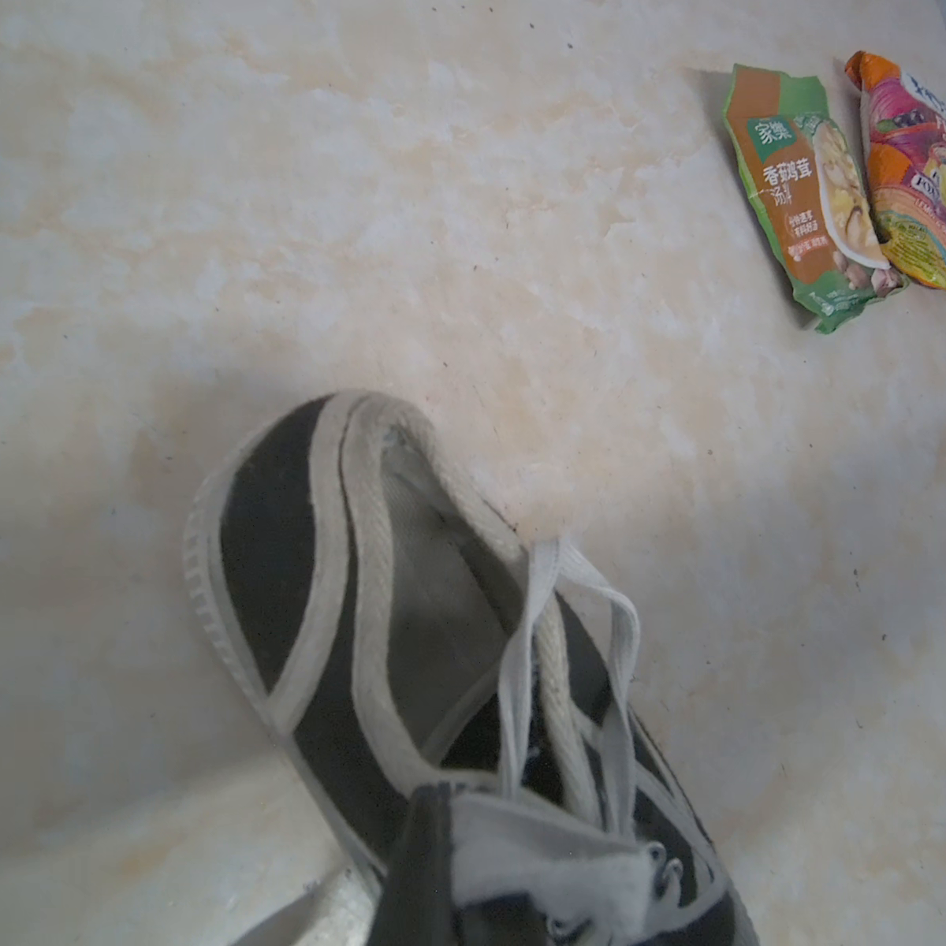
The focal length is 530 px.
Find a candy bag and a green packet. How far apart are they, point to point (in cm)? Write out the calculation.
Candy bag: at (920, 155), depth ≈ 34.4 cm
Green packet: at (805, 188), depth ≈ 30.7 cm
Gap in the image plane ≈ 10.8 cm
Depth gap = 34.4 − 30.7 = 3.7 cm
Straight-line distance = √(gap in the image plane² + depth gap²) = √(10.8² + 3.7²) = 11.4 cm
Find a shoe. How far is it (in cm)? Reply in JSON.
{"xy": [352, 510], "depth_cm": 13.1}
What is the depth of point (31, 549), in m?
0.14
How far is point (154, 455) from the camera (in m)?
0.16
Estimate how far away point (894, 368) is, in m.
0.34
